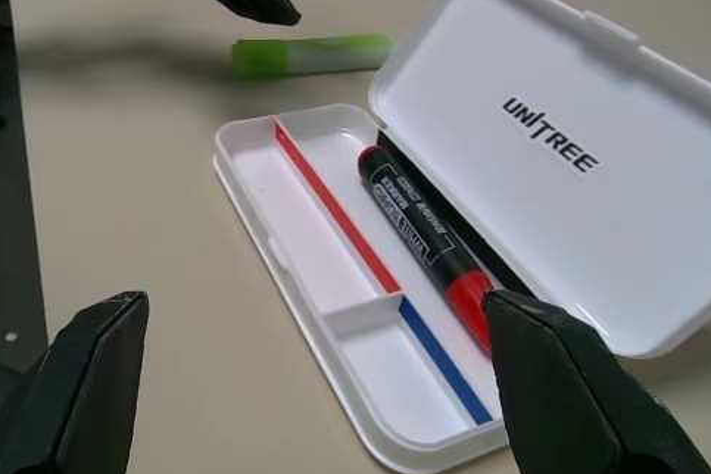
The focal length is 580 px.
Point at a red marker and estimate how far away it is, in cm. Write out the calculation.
Position in the image: (429, 243)
Edge pixels: (418, 261), (454, 235)
Apparent span = √((454 - 418)² + (261 - 235)²) = 44 px
Real span ≈ 1.8 cm
Distance = focal length · real span / apparent span = 580 · 1.8 / 44 = 23.7 cm
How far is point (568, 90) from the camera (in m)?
0.237
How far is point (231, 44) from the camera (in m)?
0.395
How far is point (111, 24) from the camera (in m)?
0.412
